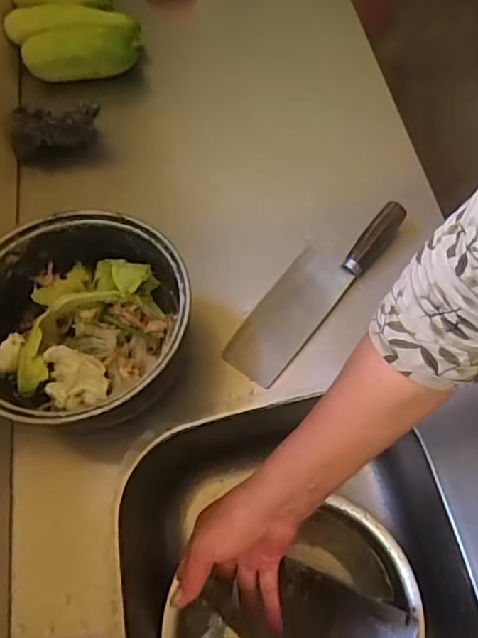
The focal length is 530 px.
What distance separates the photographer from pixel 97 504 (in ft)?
1.75

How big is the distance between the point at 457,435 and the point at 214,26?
71.9cm

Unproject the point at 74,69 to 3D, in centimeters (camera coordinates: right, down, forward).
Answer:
(-21.9, -34.2, 74.0)

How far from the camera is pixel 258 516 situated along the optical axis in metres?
0.43

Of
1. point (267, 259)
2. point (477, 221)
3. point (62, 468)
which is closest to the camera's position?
point (477, 221)

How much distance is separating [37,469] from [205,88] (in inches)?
23.69

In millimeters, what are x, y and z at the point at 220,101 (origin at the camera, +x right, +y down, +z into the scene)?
(-26, -348, 833)

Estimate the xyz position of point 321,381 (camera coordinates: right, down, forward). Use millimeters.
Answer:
(91, 65, 564)

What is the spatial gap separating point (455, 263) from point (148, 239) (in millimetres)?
314

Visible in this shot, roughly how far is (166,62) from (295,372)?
23.22 inches

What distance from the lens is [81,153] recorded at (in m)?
0.73

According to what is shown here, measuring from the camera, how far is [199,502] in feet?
2.18

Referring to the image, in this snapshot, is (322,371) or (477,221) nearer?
(477,221)

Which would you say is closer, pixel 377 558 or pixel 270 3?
pixel 377 558

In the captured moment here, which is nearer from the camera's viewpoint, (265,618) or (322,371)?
(265,618)

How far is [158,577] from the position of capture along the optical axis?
684 mm

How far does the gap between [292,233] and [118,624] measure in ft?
1.94

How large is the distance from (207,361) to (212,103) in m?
0.46

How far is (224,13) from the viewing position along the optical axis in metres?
0.83

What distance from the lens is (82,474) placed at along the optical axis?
548 millimetres

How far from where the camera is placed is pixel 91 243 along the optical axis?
1.938 feet

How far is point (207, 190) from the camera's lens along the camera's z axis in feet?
2.85

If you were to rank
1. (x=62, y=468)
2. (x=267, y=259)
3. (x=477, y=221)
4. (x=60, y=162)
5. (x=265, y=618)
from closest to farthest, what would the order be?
(x=477, y=221)
(x=265, y=618)
(x=62, y=468)
(x=60, y=162)
(x=267, y=259)
